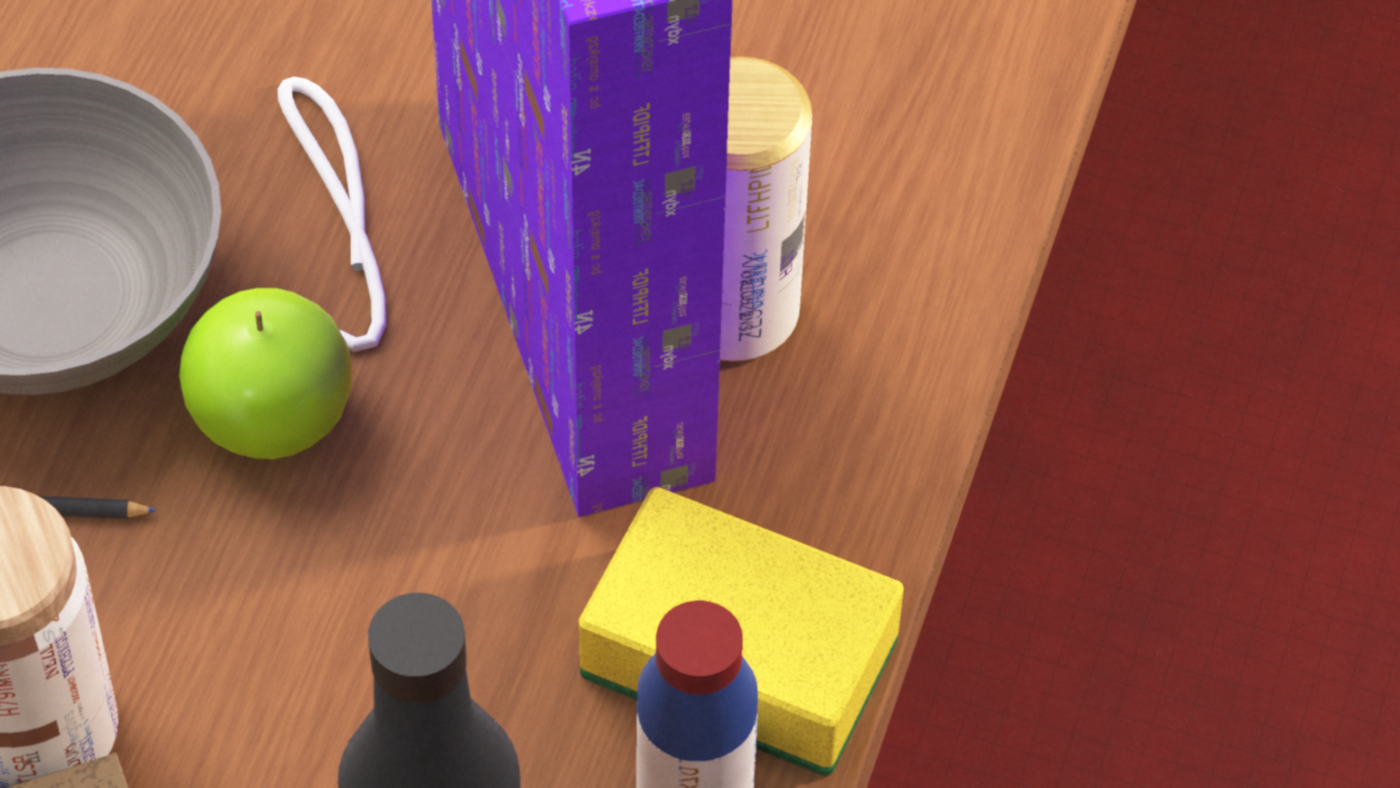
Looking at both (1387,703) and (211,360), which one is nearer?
(211,360)

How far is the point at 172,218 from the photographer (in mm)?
1556

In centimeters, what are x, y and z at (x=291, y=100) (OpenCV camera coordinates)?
(-16.8, -12.1, 161.0)

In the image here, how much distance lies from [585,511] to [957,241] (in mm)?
199

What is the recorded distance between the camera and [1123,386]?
2379 mm

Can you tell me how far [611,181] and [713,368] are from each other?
0.14 m

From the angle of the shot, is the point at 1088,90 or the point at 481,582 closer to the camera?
the point at 481,582

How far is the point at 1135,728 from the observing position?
7.373 ft

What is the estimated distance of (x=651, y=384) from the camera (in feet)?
4.74

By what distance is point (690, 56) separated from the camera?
1289 mm

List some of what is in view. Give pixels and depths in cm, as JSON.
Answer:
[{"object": "bottle", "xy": [697, 703], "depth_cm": 134.3}]

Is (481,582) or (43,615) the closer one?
(43,615)

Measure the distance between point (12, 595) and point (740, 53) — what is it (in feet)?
1.46

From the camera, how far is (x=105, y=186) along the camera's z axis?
1.57 m

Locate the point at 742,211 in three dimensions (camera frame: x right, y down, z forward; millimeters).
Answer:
(16, -68, 1459)

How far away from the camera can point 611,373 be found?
143.0cm

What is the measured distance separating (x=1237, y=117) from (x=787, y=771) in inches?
44.85

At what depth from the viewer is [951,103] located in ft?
5.32
